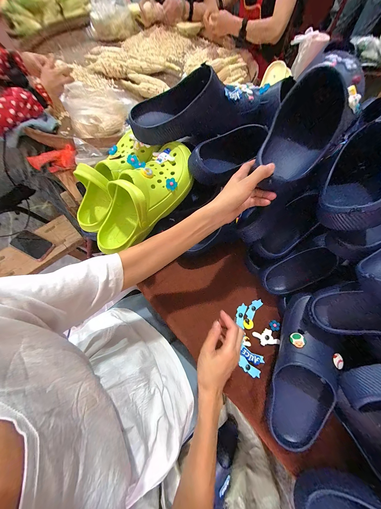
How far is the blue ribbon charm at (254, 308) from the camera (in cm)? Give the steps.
Endpoints: (260, 299), (247, 317)
True span ≈ 5.9 cm
Span in pixels = √((260 − 247)² + (317 − 299)²) = 22 px
Focal length ≈ 180 px
Distance from the camera = focal length × true span ÷ span in pixels = 180 × 5.9 ÷ 22 = 48.3 cm
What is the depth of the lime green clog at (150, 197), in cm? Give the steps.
Endpoints: (189, 149), (97, 242)
True span ≈ 27.3 cm
Span in pixels = √((189 − 97)² + (242 − 149)²) = 131 px
Distance from the camera = focal length × true span ÷ span in pixels = 180 × 27.3 ÷ 131 = 37.5 cm
